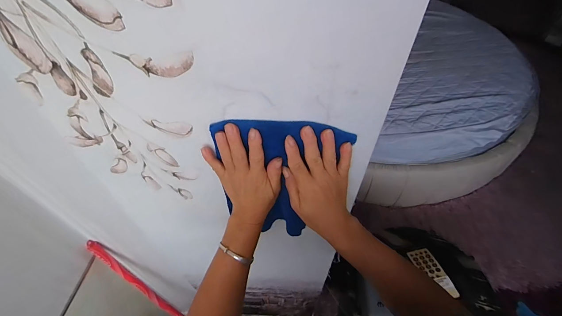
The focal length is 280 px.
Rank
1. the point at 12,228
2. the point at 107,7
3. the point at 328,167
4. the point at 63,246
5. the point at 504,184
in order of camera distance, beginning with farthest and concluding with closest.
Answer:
the point at 504,184, the point at 63,246, the point at 12,228, the point at 328,167, the point at 107,7

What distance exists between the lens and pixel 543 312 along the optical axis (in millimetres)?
1235

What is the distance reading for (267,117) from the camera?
33.7cm

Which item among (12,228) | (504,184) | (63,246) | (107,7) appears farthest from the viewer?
(504,184)

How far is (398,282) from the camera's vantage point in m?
0.389

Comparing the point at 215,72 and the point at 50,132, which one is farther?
the point at 50,132

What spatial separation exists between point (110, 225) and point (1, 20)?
1.526 ft

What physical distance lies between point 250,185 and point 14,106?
1.041ft

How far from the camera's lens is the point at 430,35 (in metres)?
2.126

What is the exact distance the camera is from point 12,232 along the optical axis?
1.603 ft

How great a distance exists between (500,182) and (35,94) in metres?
2.178

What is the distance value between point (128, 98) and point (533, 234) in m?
1.926

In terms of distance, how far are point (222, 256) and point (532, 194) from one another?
6.598 ft

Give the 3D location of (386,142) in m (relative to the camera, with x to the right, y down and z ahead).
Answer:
(0.534, -0.077, 1.395)

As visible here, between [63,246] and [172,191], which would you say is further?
[63,246]

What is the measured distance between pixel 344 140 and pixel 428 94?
1489 millimetres

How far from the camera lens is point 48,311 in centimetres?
56.9

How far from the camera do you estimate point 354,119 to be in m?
0.335

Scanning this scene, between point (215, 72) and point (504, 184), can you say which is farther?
point (504, 184)

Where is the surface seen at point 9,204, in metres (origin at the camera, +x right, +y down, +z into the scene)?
(-0.474, 0.081, 0.481)

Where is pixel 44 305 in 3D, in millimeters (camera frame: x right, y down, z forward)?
(-479, 300, 559)

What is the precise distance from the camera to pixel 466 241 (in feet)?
4.816

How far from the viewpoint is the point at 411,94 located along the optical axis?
5.230 feet
